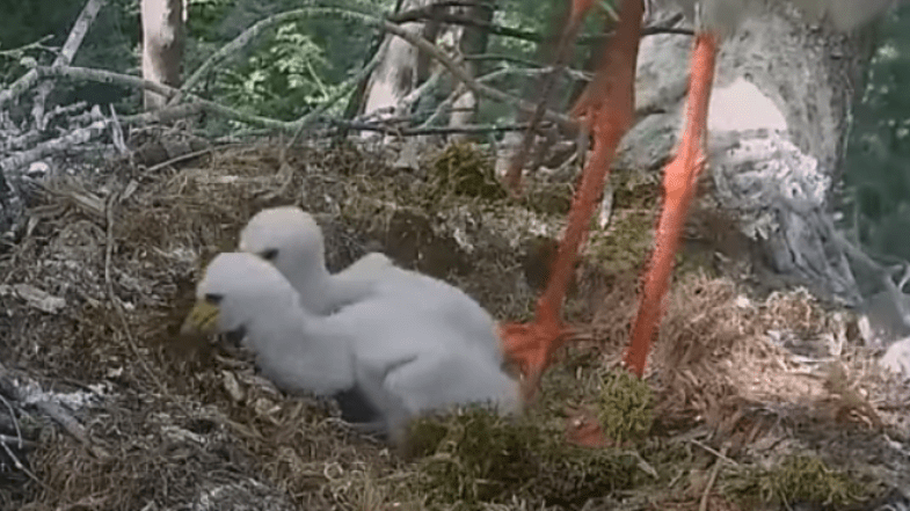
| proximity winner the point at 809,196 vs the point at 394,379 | point at 394,379 |
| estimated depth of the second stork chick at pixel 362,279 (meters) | 2.25 |
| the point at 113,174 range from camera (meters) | 2.29 |
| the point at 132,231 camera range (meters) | 2.27 |
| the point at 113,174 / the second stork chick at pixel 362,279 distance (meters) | 0.26 |
